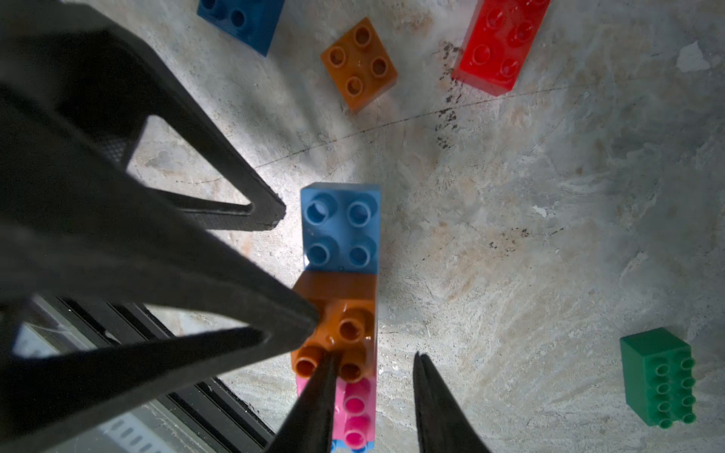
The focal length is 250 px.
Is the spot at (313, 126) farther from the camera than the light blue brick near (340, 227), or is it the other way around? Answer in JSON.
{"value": "spot at (313, 126)"}
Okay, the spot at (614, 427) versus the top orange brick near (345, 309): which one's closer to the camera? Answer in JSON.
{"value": "top orange brick near (345, 309)"}
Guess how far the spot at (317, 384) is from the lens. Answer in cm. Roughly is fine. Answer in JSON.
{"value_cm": 8}
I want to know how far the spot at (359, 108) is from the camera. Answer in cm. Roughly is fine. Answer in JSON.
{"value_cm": 15}
